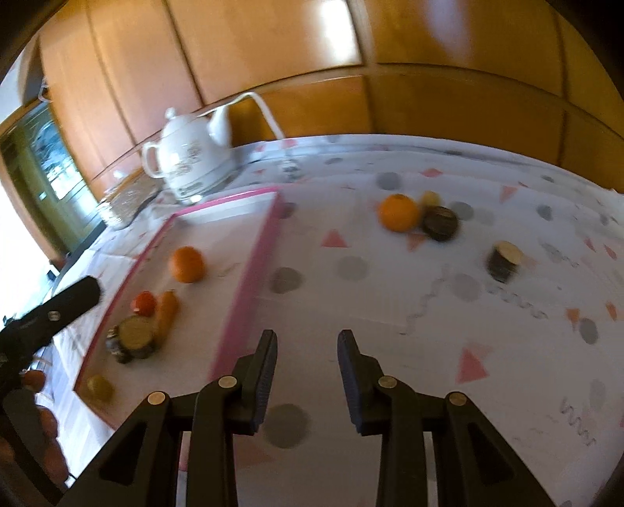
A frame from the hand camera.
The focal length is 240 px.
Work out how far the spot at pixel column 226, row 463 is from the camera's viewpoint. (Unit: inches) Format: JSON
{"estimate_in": 1.7}
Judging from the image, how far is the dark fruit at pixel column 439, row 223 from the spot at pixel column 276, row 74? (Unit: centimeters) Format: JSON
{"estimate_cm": 40.1}
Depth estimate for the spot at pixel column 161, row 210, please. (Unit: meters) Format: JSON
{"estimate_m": 0.440}
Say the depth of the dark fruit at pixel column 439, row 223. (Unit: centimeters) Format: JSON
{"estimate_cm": 20.4}
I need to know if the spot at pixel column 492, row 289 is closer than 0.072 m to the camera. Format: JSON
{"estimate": false}
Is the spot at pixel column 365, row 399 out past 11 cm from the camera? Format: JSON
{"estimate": false}
